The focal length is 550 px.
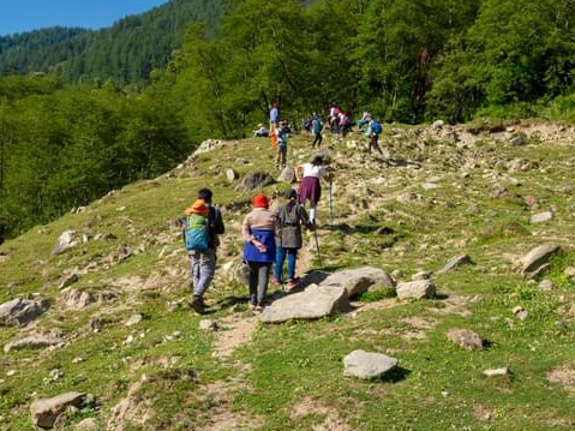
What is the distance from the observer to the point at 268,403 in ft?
26.4

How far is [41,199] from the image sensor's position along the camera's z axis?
172ft

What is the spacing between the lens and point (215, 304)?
44.3ft

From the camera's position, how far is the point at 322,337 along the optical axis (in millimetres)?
10140

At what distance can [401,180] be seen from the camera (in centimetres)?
2444

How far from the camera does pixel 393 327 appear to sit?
32.9 feet

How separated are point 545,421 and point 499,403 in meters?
0.67

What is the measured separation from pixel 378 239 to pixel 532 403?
34.2 ft

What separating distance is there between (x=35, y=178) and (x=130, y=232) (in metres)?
34.9

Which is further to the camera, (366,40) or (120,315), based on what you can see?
(366,40)

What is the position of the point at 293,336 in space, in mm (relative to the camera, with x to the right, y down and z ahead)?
(120, 2300, 10487)

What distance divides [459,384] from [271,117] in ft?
76.6

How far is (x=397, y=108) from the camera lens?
2190 inches

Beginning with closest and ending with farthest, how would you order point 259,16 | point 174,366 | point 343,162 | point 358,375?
point 358,375
point 174,366
point 343,162
point 259,16

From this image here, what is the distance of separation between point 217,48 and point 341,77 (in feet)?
41.4

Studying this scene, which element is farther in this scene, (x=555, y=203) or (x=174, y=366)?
(x=555, y=203)

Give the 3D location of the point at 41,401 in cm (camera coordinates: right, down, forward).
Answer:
(-392, 298, 903)

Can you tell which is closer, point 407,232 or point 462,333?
point 462,333

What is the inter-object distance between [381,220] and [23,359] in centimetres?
1183

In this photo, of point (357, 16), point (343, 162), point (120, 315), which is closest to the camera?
point (120, 315)

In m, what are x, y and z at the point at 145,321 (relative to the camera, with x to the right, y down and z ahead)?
(-3.41, 2.55, 13.52)

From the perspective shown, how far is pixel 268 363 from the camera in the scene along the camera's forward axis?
9420 mm

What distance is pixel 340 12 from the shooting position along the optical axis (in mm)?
57257
